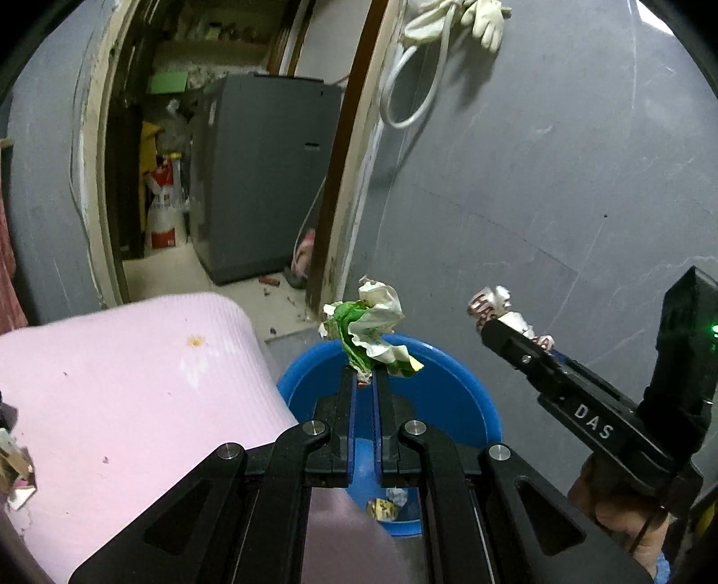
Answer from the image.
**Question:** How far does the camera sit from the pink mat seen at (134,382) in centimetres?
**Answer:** 14.3

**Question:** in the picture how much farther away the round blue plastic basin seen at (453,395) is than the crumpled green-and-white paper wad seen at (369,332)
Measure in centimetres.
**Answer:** 24.0

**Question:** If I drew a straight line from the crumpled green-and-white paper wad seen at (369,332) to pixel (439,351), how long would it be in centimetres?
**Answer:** 28.8

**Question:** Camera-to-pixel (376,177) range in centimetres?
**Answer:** 77.2

